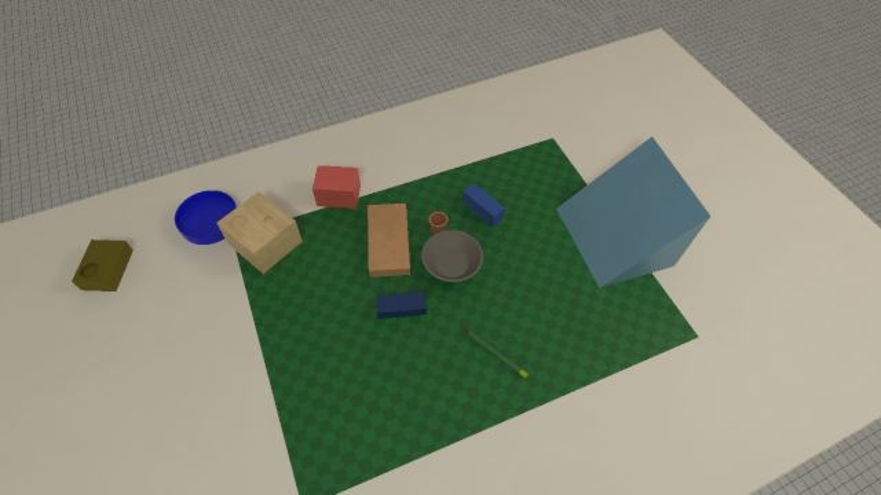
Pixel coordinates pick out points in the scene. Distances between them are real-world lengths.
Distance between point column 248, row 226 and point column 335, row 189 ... 0.145m
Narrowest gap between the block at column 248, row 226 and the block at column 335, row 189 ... 0.063m
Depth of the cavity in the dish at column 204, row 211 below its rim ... 0.016m
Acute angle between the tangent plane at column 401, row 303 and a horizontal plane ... 2 degrees
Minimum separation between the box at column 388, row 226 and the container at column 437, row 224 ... 0.035m
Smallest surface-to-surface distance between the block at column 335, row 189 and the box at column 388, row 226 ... 0.022m
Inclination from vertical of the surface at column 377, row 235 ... 90 degrees
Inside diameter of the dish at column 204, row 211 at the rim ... 0.092m
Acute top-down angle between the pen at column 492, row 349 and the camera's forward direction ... 52 degrees
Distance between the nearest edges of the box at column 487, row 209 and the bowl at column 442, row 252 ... 0.052m
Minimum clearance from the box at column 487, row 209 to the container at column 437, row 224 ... 0.051m
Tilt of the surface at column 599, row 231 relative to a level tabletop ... 45 degrees
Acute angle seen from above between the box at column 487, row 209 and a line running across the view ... 47 degrees
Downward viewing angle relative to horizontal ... 57 degrees
